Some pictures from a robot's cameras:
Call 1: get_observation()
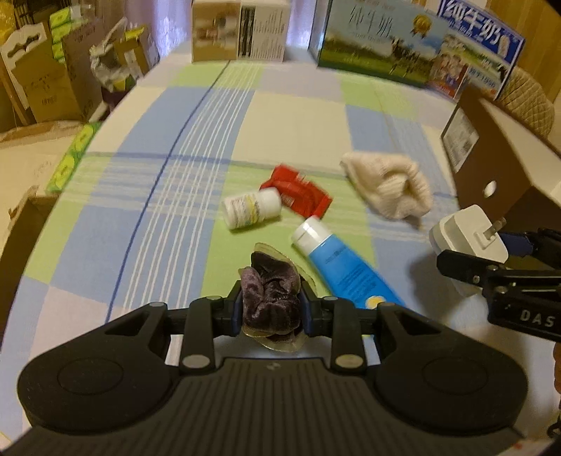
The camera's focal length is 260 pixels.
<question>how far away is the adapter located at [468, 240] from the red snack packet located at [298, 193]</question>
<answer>15.3 cm</answer>
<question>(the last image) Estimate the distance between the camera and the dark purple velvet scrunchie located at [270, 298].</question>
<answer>13.5 cm</answer>
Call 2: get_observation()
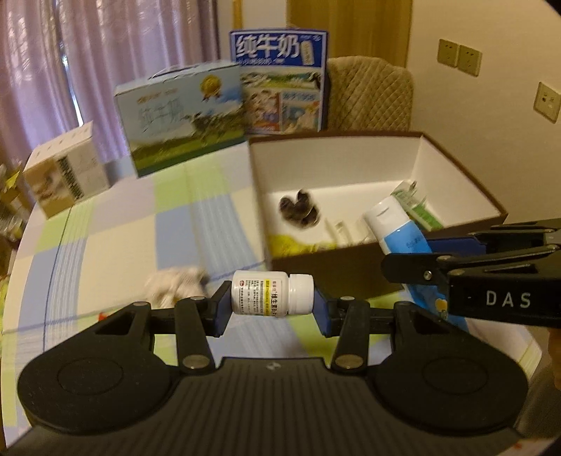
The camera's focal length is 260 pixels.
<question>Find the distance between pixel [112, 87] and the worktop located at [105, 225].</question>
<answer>113.3 cm</answer>
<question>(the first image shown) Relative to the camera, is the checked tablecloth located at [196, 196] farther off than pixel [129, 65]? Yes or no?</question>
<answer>no</answer>
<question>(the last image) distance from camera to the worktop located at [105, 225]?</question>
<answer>42.7 cm</answer>
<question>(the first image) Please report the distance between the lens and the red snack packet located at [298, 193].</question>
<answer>23.9 cm</answer>
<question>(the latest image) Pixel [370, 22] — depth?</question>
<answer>61.9 cm</answer>
